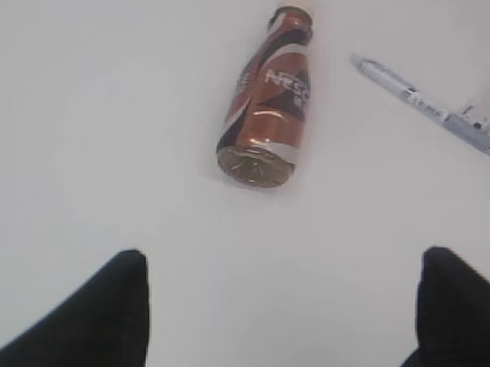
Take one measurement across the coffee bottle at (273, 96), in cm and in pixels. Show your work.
Actual size ≈ 5.5 cm
Opposite edges: (237, 85), (308, 107)
Size in the image = √((308 - 237)² + (107 - 85)²) = 74 px
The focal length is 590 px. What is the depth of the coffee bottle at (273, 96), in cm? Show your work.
Distance = focal length × actual size / size in the image = 590 × 5.5 / 74 = 43.9 cm
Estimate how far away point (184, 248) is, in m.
0.418
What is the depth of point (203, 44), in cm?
50.3
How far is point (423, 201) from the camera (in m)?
0.450
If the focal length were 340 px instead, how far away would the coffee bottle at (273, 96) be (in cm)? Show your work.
Distance = focal length × actual size / size in the image = 340 × 5.5 / 74 = 25.3 cm
